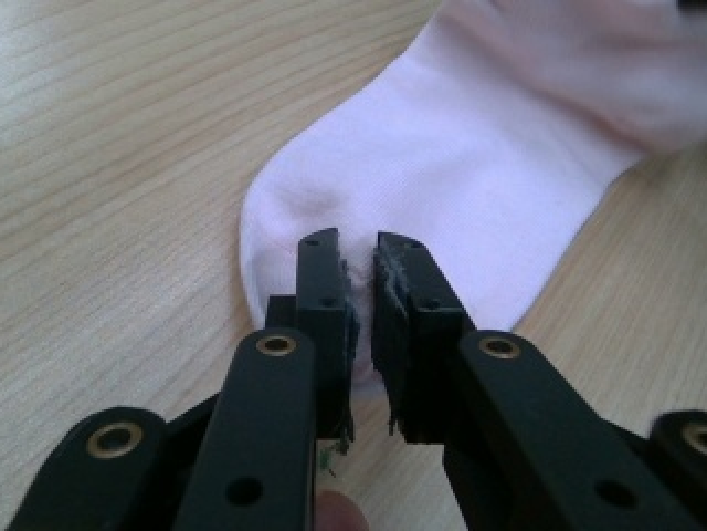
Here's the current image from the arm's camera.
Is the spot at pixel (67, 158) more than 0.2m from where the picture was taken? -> No.
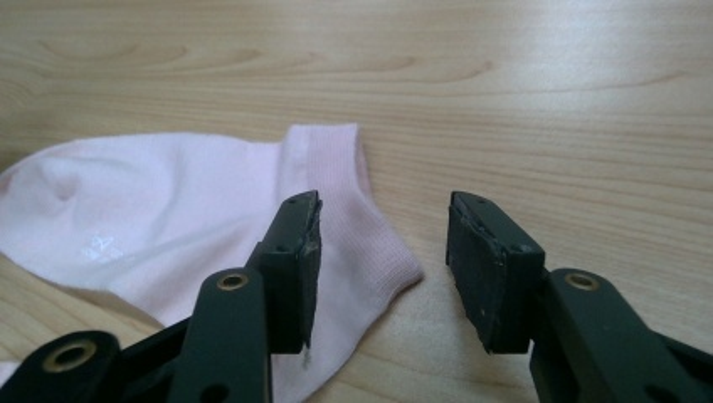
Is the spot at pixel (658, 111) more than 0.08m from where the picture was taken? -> Yes.
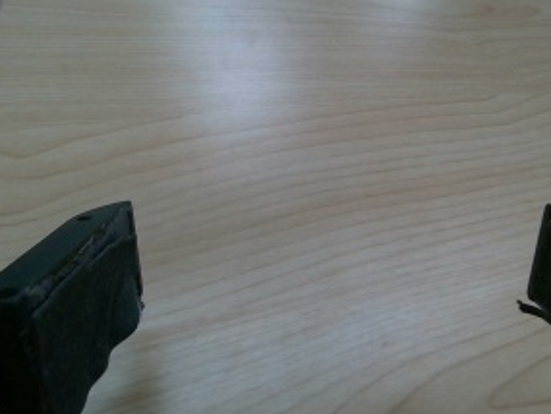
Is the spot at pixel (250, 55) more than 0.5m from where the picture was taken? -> No.
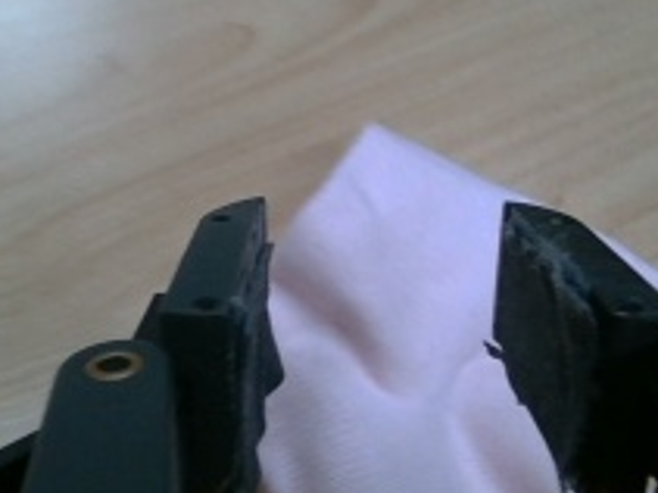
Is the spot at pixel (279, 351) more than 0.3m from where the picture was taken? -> No.
